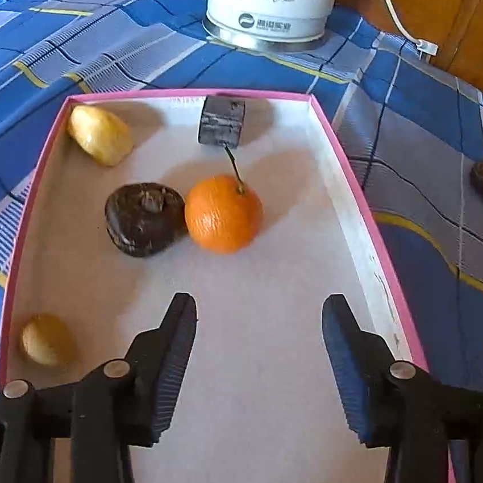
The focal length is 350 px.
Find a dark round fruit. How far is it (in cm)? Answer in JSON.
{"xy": [145, 215], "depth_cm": 17.3}
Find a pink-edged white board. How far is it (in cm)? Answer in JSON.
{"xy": [258, 464], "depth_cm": 12.8}
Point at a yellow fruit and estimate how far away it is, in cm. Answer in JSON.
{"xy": [94, 128], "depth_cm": 20.4}
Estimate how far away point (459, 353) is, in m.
0.170
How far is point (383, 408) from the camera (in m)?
0.067
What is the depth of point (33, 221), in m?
0.165
